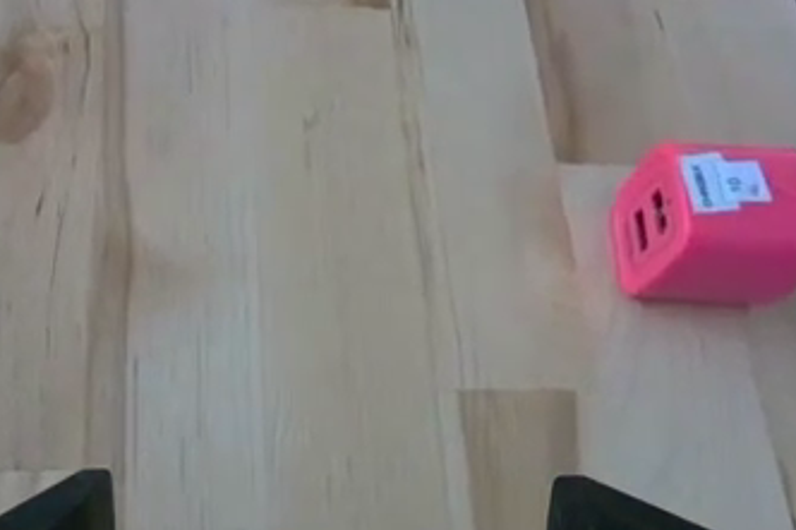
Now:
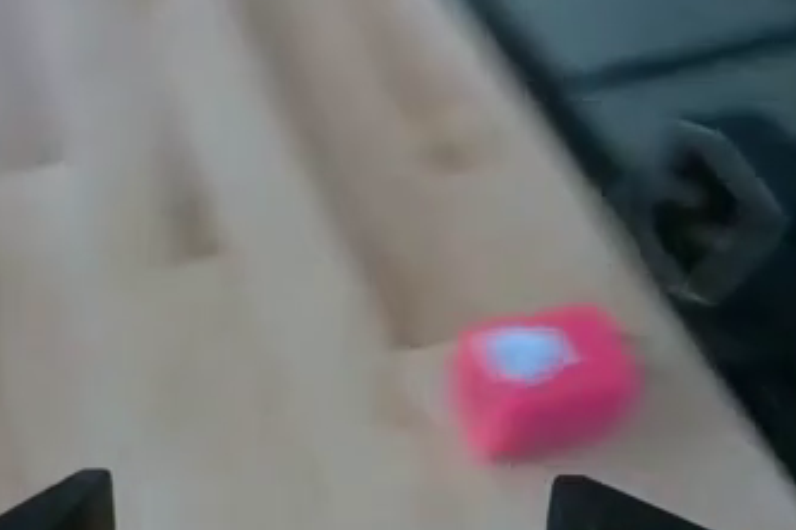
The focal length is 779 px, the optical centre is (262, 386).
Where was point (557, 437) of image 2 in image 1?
[719, 293]
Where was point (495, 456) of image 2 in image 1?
[642, 298]
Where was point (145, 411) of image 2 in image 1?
[276, 151]
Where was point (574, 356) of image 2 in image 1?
[779, 204]
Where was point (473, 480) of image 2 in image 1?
[608, 317]
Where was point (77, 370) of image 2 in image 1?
[212, 89]
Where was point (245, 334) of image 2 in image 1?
[401, 100]
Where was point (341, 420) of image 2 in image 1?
[484, 218]
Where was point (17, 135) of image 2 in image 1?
out of view
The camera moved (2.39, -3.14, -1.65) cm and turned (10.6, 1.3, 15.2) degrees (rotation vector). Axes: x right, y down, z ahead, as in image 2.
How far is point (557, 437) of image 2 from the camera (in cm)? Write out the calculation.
Match in image 1: (719, 293)
Lens distortion: small
With the camera's turn undone = (719, 293) rotated by (-10.6, -1.3, -15.2) degrees = (667, 325)
Disparity in y = 325 - 437 = -112 px
Pixels from centre = 325 - 386 = -61 px
Depth = (focal length × move down - pixels from centre × move ahead) / disparity = (779 × (-3.14) - (-61) × (-1.65)) / (-112) = (-2446.06 - 100.65) / (-112) = -2546.71 / (-112) = 22.7 cm
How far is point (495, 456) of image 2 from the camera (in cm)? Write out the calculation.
Match in image 1: (642, 298)
Lens distortion: small
With the camera's turn undone = (642, 298) rotated by (-10.6, -1.3, -15.2) degrees = (598, 349)
Disparity in y = 349 - 456 = -107 px
Pixels from centre = 349 - 386 = -37 px
Depth = (focal length × move down - pixels from centre × move ahead) / disparity = (779 × (-3.14) - (-37) × (-1.65)) / (-107) = (-2446.06 - 61.05) / (-107) = -2507.11 / (-107) = 23.4 cm
